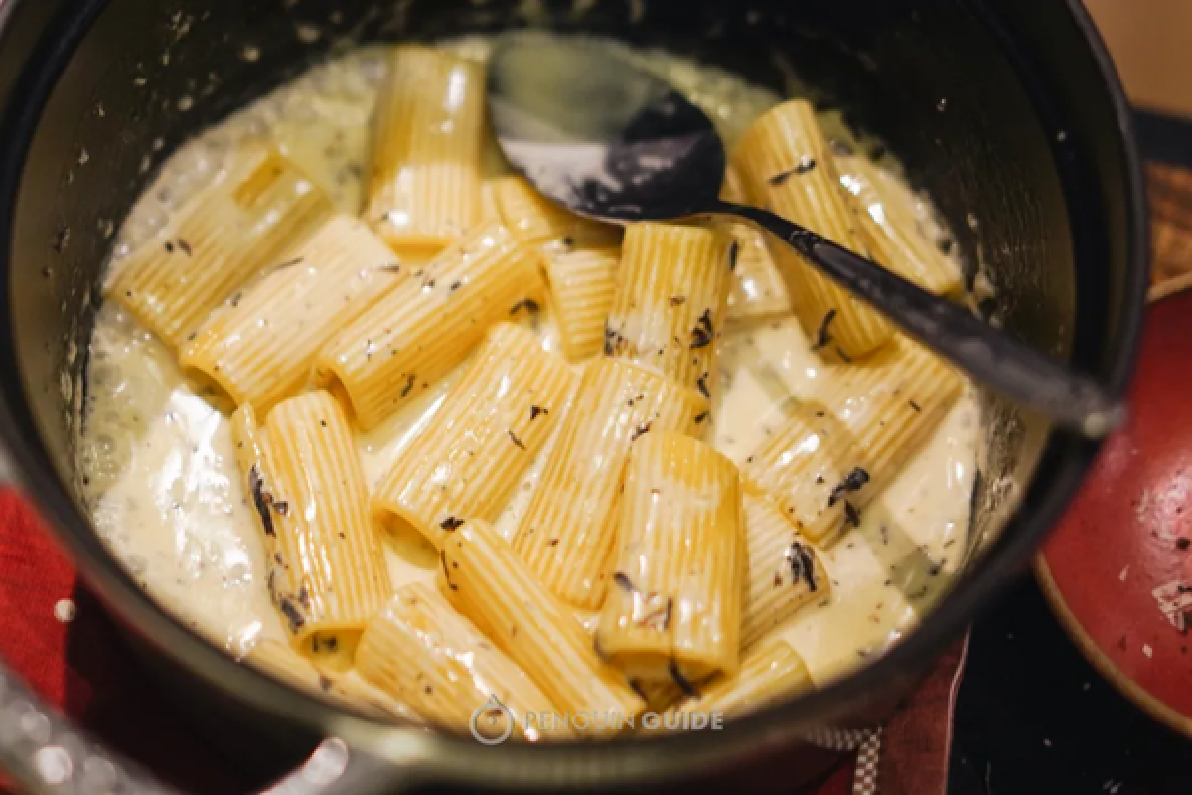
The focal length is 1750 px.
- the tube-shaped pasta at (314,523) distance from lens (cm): 28.4
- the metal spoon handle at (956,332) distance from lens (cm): 25.1
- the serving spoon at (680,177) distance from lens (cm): 32.9
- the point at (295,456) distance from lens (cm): 29.0
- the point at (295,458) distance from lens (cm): 29.0
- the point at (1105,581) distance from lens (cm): 30.7
